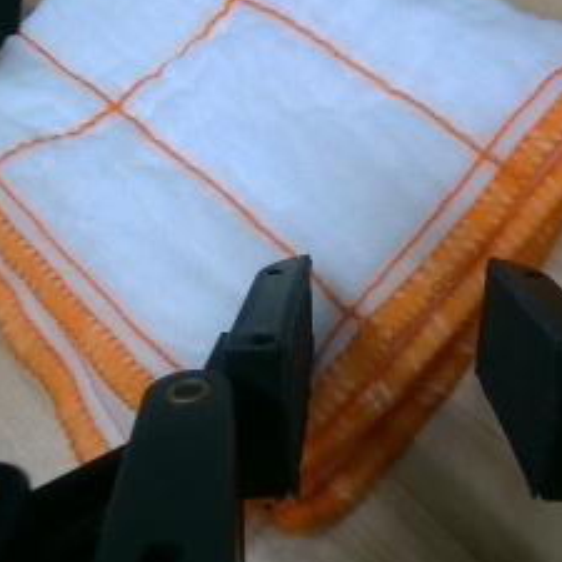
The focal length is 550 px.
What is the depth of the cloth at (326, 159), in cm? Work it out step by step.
Actual size ≈ 13.7 cm
Endpoints: (31, 366), (532, 15)
Size in pixels = sqrt((532 - 31)^2 + (366 - 15)^2) = 612 px
Depth = focal length * actual size / size in pixels = 550 * 13.7 / 612 = 12.3 cm
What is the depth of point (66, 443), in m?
0.120
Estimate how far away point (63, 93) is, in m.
0.139
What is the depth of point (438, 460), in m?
0.107
